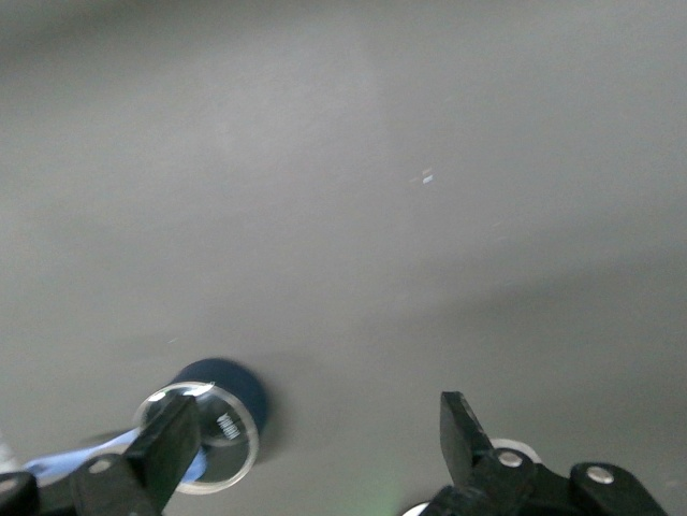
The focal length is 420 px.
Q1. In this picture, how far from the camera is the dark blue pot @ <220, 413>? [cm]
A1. 56.8

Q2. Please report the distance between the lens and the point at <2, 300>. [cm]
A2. 64.7

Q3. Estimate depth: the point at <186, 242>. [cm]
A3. 60.1

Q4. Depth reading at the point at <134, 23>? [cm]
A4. 53.7

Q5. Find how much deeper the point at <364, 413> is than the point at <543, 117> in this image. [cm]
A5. 11.8

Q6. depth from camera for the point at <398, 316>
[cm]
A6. 60.0

